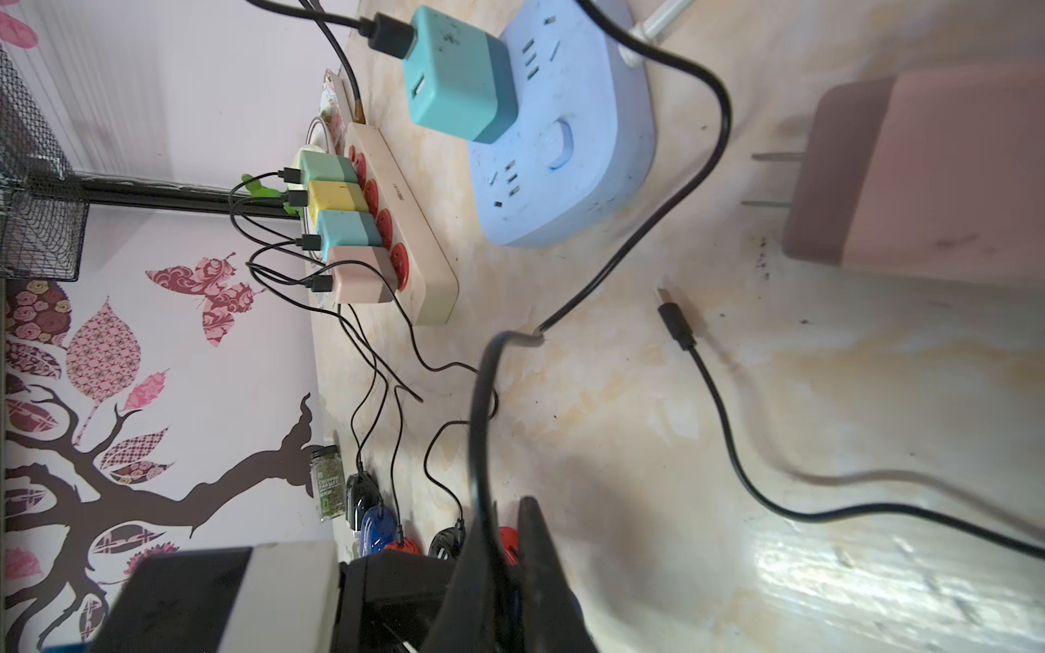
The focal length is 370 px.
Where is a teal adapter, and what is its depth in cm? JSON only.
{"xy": [462, 103], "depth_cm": 16.0}
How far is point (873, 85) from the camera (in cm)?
8.6
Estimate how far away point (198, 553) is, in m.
0.094
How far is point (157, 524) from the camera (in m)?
0.631
